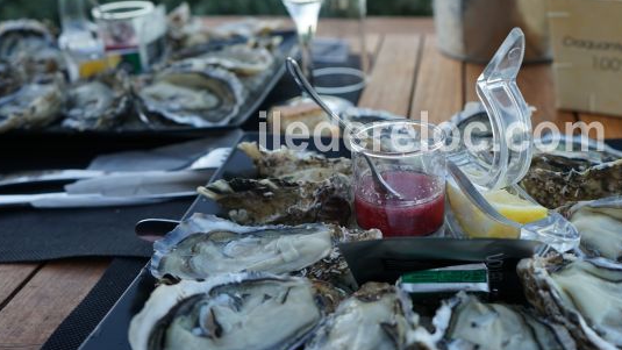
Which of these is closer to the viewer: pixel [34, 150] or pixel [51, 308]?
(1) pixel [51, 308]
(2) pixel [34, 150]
1
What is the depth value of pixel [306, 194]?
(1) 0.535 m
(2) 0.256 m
1
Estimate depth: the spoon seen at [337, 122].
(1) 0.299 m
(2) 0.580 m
2
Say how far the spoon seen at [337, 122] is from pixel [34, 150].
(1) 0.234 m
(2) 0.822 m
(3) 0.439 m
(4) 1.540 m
1
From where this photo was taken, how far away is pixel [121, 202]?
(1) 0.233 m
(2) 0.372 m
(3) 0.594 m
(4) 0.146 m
3
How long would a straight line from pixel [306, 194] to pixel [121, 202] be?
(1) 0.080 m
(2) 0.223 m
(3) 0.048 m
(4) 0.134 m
4
